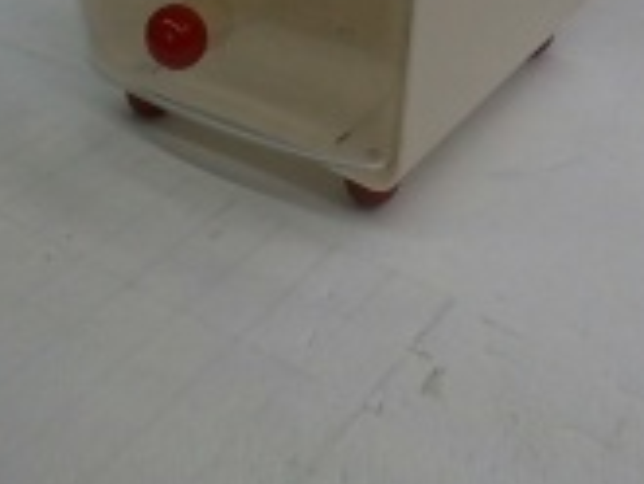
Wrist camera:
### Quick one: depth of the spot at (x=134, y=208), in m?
0.265

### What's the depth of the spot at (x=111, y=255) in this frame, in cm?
24.7

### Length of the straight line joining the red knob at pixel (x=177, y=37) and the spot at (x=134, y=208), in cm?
5.8

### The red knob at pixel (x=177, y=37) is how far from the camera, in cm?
23.4

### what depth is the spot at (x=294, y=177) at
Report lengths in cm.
28.3

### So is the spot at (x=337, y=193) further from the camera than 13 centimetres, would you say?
yes

